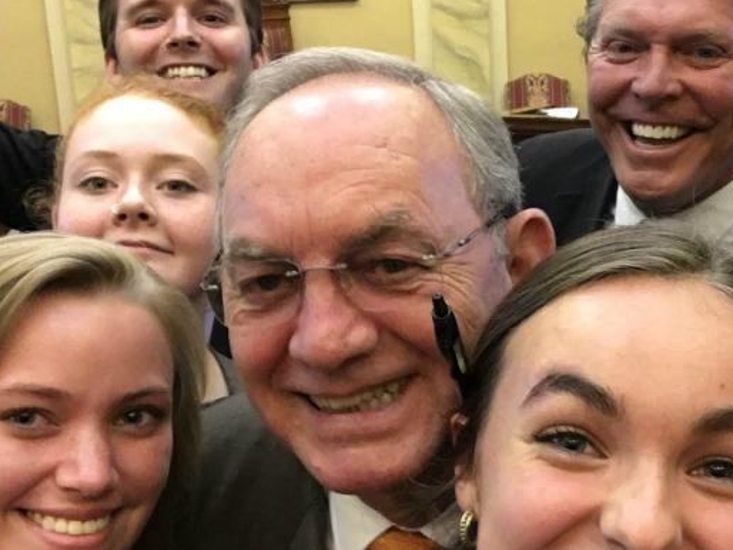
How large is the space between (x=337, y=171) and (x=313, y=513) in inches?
18.0

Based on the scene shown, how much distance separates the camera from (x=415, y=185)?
1.35 metres

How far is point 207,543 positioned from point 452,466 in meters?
0.38

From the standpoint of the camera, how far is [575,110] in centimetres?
825

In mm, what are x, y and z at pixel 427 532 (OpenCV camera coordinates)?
(76, 322, 1417)

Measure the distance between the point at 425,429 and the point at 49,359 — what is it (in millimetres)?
462

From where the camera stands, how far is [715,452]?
1.05 metres

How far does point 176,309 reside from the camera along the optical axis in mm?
1566

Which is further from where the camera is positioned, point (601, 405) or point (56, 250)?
point (56, 250)

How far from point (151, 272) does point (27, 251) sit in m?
0.17

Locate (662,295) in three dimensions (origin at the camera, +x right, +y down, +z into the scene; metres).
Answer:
(0.29, 0.02, 1.11)

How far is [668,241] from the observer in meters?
1.20

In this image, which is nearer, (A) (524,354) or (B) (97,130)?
(A) (524,354)

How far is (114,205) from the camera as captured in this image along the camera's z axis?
2060 mm

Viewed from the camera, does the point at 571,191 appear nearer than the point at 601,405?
No

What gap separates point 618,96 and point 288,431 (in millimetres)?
1195

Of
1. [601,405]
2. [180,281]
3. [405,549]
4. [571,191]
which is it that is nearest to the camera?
[601,405]

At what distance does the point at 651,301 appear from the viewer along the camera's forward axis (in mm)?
1108

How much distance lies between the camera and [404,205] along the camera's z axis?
134 cm

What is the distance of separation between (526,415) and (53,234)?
764mm

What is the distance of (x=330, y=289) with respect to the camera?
1.33 m

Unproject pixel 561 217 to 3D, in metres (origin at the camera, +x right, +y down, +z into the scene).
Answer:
(0.45, -0.13, 2.60)

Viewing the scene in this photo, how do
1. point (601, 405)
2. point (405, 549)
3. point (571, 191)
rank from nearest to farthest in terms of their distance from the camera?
point (601, 405)
point (405, 549)
point (571, 191)
